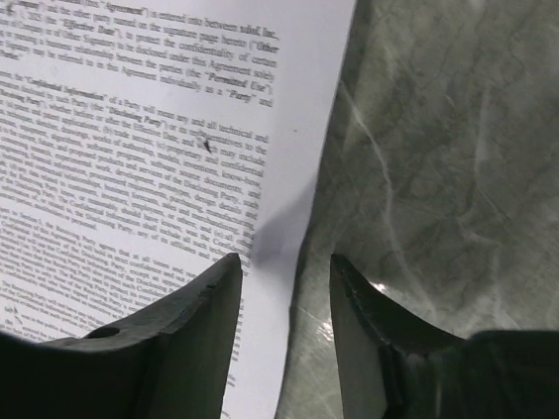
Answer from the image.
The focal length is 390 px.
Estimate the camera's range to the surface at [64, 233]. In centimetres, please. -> 20.0
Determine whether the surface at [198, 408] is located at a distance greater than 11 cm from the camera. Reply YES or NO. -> NO
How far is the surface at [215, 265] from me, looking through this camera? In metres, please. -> 0.131
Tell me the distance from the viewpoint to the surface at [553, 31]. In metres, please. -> 0.101
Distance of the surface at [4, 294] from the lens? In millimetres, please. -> 237
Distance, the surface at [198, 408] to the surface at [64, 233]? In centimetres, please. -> 14.8
